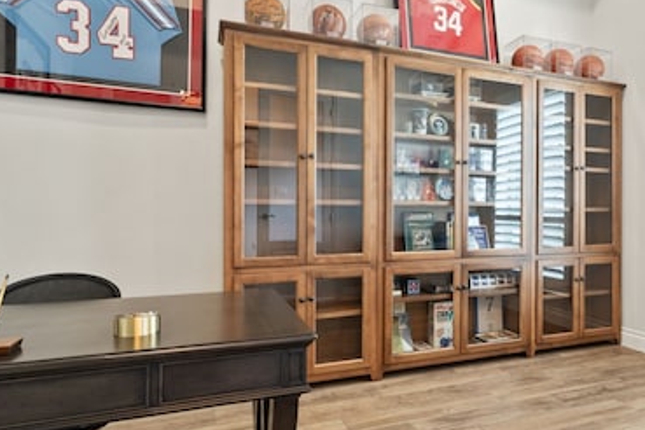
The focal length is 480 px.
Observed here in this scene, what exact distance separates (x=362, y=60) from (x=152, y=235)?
1.61 meters

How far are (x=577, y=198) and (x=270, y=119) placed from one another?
228cm

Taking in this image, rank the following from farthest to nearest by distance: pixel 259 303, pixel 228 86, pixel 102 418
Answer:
pixel 228 86 > pixel 259 303 > pixel 102 418

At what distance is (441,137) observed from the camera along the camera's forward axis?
10.2 feet

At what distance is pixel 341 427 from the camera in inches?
89.5

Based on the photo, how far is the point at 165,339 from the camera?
1.22 meters

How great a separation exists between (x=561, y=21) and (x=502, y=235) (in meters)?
1.94

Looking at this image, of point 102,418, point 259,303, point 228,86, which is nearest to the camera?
point 102,418

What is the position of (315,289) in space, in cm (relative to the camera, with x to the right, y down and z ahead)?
(-2, 44, 285)

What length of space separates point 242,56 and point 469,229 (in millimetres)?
1766

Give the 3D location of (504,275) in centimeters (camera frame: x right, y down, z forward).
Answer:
(130, 43, 322)

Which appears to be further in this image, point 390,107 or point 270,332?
point 390,107

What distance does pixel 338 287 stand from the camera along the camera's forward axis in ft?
9.59

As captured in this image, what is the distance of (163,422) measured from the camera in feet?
8.16

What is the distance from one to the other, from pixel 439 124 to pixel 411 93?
0.91ft

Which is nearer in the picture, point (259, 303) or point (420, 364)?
point (259, 303)

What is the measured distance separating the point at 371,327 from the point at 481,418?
2.82 feet

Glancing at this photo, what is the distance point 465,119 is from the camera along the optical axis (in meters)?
3.07

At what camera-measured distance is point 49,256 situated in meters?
2.85

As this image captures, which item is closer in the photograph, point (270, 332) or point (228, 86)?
point (270, 332)

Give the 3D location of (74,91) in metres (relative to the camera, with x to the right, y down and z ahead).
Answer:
(-1.30, -0.66, 2.85)

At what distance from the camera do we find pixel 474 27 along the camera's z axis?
134 inches

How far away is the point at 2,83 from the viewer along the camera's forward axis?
279cm
